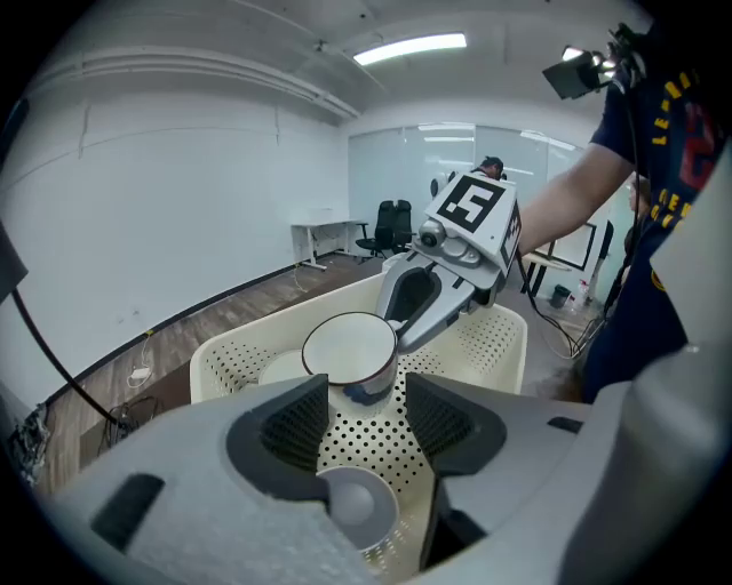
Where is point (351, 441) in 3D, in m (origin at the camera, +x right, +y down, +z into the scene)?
(-0.018, 0.201, 0.187)

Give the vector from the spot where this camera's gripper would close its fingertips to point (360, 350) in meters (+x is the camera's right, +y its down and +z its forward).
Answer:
(-0.011, -0.008, 0.020)

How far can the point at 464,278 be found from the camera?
152 millimetres

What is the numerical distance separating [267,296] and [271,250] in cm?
81.7

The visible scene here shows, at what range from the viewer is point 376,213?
3004 millimetres

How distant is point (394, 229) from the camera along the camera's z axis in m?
2.545

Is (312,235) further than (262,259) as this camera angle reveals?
Yes

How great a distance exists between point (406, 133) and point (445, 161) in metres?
0.813

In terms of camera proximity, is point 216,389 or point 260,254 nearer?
point 216,389

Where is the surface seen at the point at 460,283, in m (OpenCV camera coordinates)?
(0.093, -0.007, 0.157)

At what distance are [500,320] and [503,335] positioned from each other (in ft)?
0.078

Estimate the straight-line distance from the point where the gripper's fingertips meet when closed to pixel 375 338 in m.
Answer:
0.030

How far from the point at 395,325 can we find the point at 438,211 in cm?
12.8

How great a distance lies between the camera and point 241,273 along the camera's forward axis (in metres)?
2.104

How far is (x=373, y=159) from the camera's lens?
2612mm

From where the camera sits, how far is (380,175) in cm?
268.0

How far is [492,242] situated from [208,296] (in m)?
2.663

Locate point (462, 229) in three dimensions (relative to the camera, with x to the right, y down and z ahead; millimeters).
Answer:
(89, -57, 141)

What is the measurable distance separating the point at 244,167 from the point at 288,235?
1.203 meters

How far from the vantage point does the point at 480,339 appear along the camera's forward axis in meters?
0.253

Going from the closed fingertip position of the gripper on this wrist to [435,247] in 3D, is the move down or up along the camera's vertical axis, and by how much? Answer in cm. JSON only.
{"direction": "up", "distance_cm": 10.0}

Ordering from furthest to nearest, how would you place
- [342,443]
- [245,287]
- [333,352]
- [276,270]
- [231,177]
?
[276,270] → [245,287] → [231,177] → [342,443] → [333,352]

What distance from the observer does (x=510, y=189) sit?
107mm

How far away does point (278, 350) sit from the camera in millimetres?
213

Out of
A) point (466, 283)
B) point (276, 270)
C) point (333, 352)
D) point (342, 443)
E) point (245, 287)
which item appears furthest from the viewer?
point (276, 270)

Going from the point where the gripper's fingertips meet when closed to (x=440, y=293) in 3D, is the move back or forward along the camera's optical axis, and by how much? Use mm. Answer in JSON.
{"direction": "forward", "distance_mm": 52}

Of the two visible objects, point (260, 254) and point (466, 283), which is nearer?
point (466, 283)
